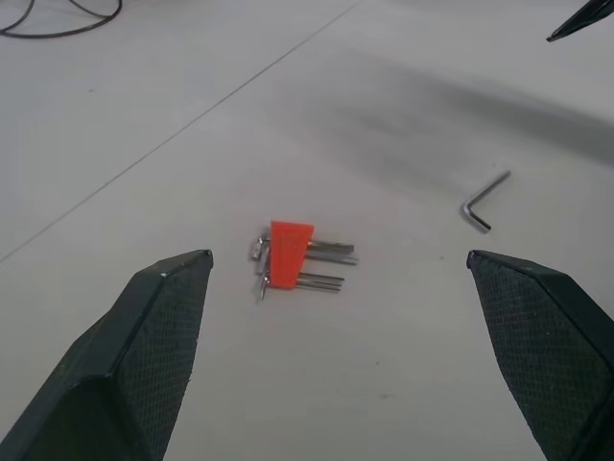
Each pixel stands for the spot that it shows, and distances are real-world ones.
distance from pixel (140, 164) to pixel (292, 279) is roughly 6.9 inches
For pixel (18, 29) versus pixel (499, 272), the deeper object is pixel (18, 29).
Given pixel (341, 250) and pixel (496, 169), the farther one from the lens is pixel (496, 169).
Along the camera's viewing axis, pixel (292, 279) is 9.7 inches out.
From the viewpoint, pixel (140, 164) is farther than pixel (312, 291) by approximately 2.8 inches.
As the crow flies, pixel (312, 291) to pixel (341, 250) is 1.4 inches.
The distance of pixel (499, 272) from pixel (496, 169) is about 10.5 inches.
